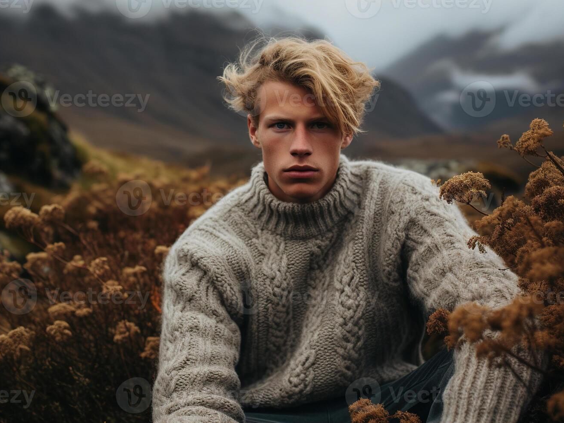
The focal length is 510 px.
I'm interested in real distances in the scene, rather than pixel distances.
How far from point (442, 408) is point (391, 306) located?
75cm

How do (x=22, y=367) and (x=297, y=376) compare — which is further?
(x=22, y=367)

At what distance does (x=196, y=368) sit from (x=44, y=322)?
2070 mm

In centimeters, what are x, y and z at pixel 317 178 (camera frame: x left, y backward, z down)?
(-18, -264, -17)

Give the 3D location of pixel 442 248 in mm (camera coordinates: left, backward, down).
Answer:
(-747, -2406, 174)

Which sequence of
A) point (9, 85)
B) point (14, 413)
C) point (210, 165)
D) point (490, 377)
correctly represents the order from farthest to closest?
point (9, 85), point (210, 165), point (14, 413), point (490, 377)

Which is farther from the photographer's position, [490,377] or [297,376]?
[297,376]

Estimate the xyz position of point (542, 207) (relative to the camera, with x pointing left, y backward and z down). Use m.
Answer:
(-0.94, -1.86, -0.01)

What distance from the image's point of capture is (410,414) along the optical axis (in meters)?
2.03

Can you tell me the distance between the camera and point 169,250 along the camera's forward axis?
2958 millimetres

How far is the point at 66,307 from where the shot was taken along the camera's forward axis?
3349 mm

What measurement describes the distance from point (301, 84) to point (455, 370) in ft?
5.05

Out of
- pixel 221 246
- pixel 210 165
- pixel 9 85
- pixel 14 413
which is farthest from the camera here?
pixel 9 85

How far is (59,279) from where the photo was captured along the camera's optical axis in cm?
419

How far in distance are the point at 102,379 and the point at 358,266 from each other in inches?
74.6

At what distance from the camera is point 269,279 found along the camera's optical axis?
9.12 ft

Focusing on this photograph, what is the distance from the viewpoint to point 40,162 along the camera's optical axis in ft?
24.9

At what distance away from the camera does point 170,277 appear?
8.94 feet

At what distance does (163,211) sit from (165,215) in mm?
72

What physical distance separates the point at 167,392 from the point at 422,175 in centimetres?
174

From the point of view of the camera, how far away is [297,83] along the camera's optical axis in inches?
105

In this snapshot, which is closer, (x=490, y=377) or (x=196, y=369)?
(x=490, y=377)

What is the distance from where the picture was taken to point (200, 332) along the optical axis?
8.15 ft
